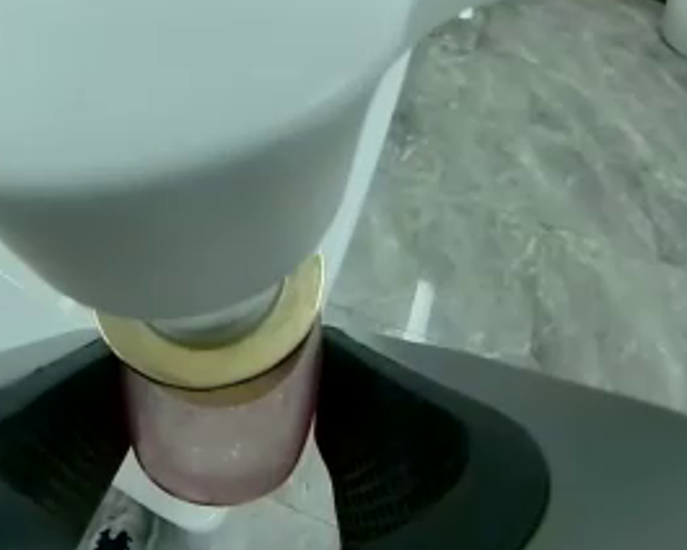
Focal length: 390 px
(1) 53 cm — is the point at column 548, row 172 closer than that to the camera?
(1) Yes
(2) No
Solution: (2)
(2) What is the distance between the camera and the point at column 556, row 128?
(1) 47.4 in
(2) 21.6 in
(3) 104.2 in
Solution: (1)
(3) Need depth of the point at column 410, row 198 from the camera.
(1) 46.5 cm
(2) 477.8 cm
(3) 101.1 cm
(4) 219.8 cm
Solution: (3)
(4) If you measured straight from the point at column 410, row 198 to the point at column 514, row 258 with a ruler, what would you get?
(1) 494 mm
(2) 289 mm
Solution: (2)
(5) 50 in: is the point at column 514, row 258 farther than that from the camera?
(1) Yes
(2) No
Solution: (2)
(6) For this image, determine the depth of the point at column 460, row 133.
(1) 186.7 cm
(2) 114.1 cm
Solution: (2)
